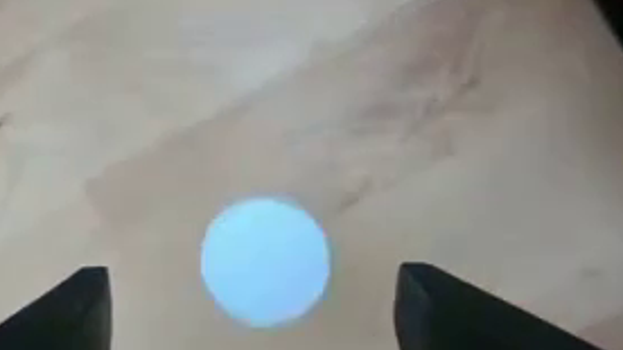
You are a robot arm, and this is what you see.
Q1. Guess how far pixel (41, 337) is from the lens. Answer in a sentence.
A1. The camera is 0.076 meters from pixel (41, 337).

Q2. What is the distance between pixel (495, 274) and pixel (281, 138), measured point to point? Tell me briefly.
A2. Straight line: 0.070 meters.

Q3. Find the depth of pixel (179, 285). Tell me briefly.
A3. 0.212 meters.

